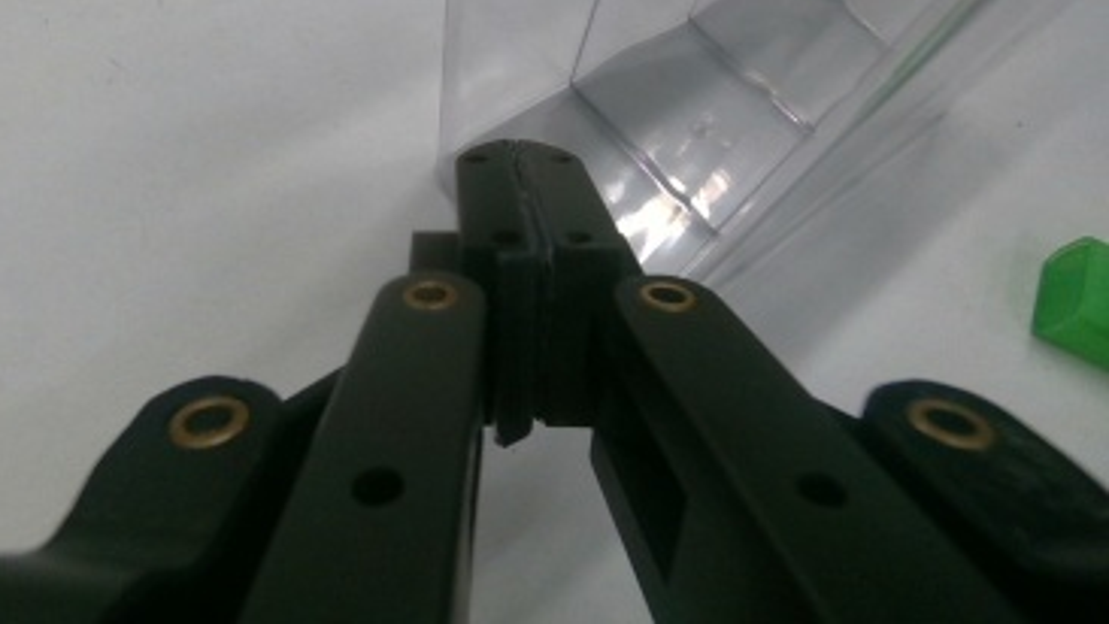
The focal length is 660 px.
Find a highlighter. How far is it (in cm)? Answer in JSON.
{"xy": [1074, 301], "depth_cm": 13.4}
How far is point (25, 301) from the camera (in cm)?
12.5
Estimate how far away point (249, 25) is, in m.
0.161
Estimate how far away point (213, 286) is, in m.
0.130
